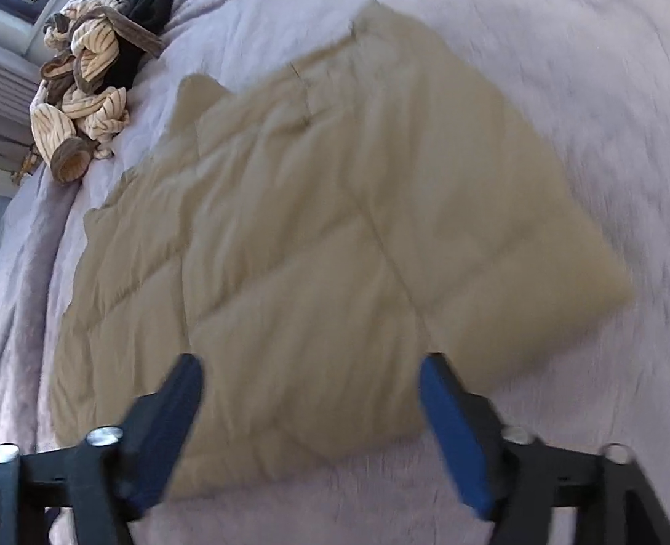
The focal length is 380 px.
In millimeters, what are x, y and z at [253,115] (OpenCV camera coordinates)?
(-53, -104, 234)

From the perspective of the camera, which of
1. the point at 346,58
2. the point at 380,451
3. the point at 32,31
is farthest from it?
the point at 32,31

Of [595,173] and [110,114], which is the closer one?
[595,173]

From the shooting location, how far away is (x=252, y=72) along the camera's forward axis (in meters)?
0.362

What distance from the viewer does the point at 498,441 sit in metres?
0.075

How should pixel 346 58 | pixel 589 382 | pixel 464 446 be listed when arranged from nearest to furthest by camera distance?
pixel 464 446
pixel 589 382
pixel 346 58

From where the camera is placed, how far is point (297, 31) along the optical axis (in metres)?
0.337

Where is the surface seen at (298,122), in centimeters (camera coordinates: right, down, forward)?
(-2.1, -8.7, 20.8)

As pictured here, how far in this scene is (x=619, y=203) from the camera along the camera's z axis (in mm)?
148

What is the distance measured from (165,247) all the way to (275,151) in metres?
0.100

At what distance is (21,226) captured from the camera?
864 mm

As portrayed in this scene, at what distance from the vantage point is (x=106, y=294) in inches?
10.78

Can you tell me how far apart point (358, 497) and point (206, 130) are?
26.0 centimetres

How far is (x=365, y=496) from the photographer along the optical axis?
172mm

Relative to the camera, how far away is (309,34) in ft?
1.063

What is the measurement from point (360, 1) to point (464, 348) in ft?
1.065

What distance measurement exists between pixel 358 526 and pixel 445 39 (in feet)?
1.026

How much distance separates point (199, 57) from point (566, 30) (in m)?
0.476

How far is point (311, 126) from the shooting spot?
0.665ft

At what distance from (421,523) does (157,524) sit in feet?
0.904

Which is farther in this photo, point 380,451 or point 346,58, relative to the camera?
point 346,58

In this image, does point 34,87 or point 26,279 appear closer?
point 26,279

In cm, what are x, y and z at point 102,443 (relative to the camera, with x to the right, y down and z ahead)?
(-5.0, 3.8, 6.6)
